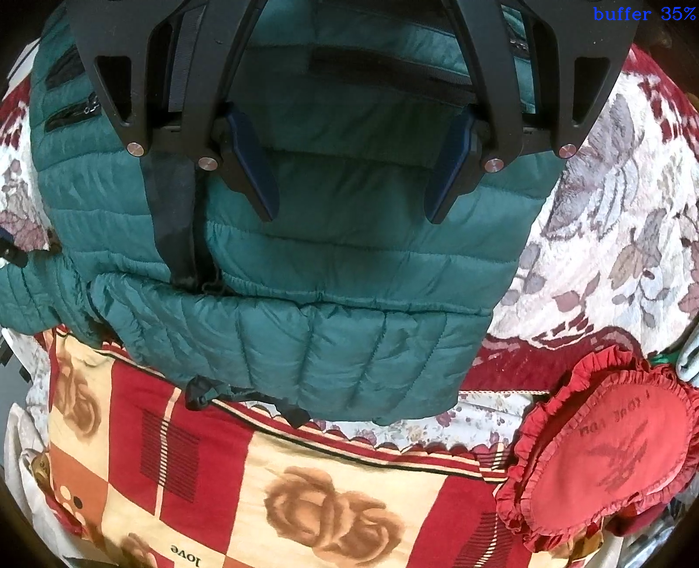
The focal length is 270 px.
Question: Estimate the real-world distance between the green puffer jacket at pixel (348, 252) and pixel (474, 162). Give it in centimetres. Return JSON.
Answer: {"estimate_cm": 9.5}

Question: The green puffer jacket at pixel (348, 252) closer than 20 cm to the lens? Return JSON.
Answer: {"estimate": true}

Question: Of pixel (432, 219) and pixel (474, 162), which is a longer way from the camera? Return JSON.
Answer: {"estimate": "pixel (432, 219)"}

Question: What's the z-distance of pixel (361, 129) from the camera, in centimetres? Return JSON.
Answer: {"estimate_cm": 11.2}

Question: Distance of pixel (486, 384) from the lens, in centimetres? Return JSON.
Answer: {"estimate_cm": 33.6}

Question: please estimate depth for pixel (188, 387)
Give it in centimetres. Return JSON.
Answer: {"estimate_cm": 30.0}

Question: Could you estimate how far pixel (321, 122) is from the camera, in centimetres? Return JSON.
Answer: {"estimate_cm": 10.9}

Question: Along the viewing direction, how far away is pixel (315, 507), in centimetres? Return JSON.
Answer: {"estimate_cm": 27.3}

